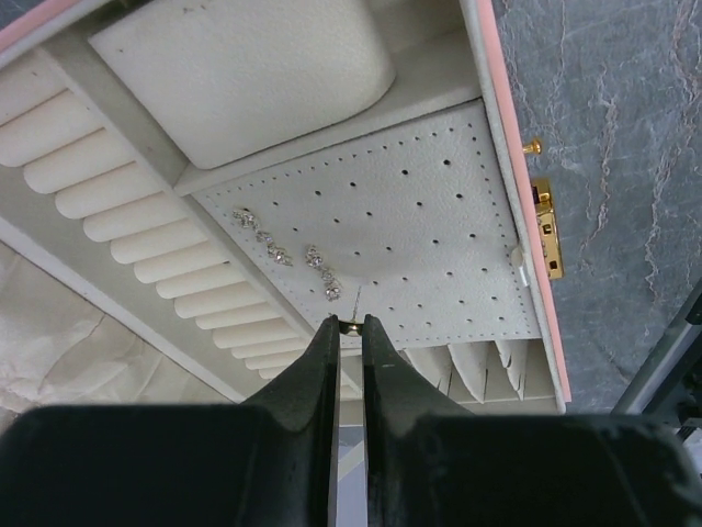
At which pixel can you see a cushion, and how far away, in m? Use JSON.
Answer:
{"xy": [241, 66], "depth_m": 0.105}

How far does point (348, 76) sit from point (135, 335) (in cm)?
16.9

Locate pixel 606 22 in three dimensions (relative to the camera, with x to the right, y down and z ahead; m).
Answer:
(0.089, -0.087, 0.153)

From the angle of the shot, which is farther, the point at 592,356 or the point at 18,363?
the point at 592,356

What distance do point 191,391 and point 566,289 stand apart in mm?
230

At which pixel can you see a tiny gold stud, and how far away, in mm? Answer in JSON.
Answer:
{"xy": [352, 323], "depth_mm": 128}

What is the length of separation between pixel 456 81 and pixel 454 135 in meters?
0.013

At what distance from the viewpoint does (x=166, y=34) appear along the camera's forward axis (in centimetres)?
10.0

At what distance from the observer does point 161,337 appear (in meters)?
0.205

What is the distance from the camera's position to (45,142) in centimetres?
14.0

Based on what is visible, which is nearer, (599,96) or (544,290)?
(544,290)

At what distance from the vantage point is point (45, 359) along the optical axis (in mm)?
174

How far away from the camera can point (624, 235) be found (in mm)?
227

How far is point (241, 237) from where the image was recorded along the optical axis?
15.4 cm

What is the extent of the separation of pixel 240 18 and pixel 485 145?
6.5 centimetres

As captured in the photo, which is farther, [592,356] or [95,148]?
[592,356]

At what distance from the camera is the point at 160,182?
135 millimetres

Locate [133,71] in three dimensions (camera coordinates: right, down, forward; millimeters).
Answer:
(-58, -50, 110)

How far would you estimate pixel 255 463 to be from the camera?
0.031 meters
